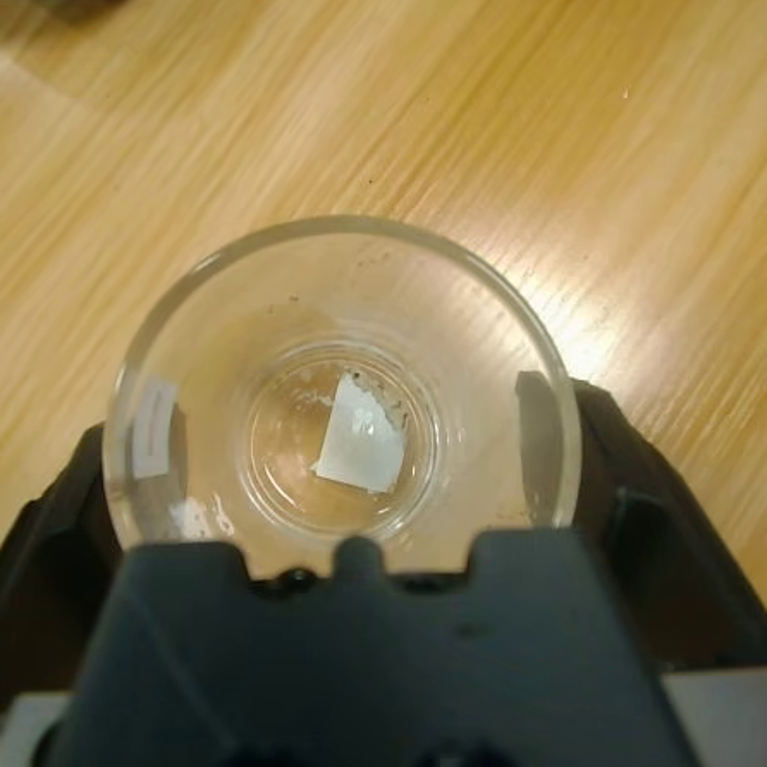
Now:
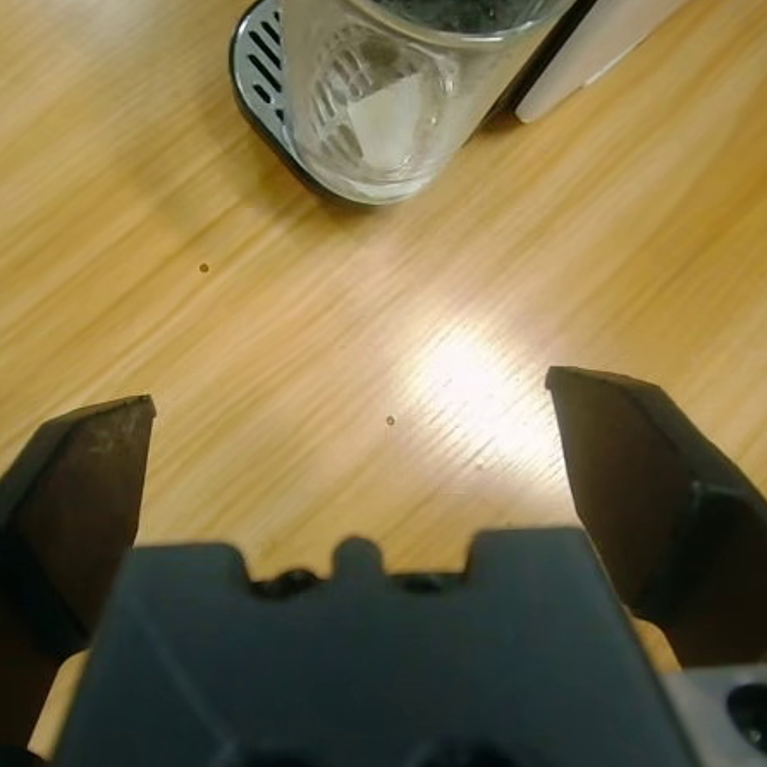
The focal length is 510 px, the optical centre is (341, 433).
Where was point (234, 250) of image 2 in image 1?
out of view
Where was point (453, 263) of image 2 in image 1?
[246, 46]
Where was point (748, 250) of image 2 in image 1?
out of view
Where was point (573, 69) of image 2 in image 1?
out of view
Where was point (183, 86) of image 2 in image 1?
out of view
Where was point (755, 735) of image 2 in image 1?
on the gripper
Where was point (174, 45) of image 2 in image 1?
out of view
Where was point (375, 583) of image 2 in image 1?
on the gripper
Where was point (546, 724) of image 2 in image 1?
on the gripper
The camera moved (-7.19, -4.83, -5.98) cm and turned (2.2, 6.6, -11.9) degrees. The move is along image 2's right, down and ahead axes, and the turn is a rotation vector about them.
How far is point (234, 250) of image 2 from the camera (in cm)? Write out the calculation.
Same point in image 1: out of view, so can't triangulate
Depth: about 20.8 cm
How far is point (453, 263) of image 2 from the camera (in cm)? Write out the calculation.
Same point in image 1: (246, 46)
Lens distortion: small
Corrected for the turn = (246, 46) rotated by (-2.2, -6.6, 11.9) degrees = (268, 52)
Shift in y = 52 - 263 = -211 px
Pixels from centre = 52 - 433 = -381 px
Depth = (focal length * move down - pixels from centre * move ahead) / shift = (510 * (-4.83) - (-381) * (-5.98)) / (-211) = (-2463.3 - 2278.38) / (-211) = -4741.68 / (-211) = 22.5 cm
